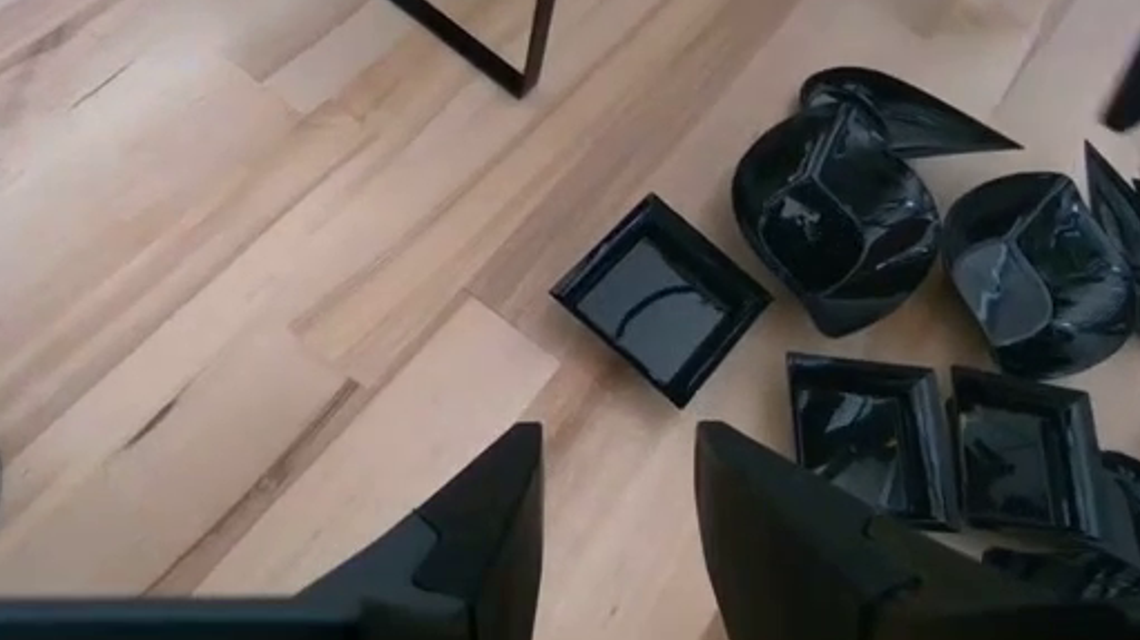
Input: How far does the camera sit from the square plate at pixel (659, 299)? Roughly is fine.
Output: Its depth is about 27 cm.
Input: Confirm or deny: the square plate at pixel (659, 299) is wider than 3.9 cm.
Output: yes
